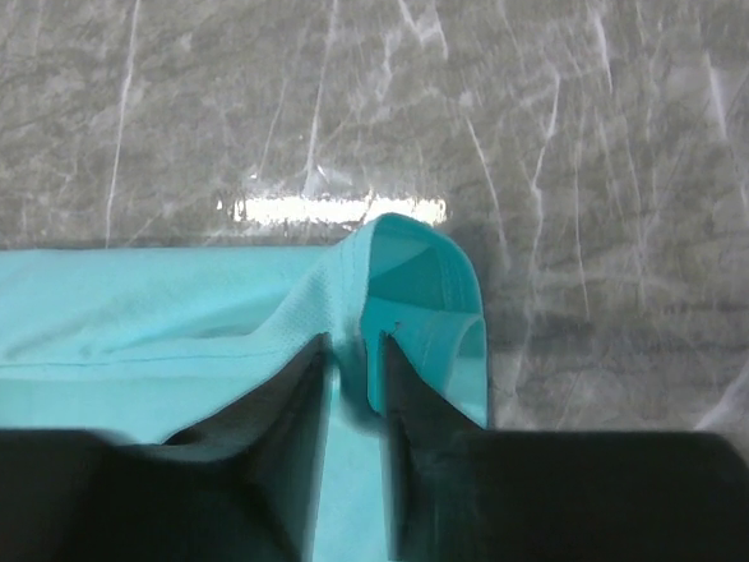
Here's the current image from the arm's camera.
The gap between the jaw tips and the teal fabric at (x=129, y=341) is about 18.6 cm.
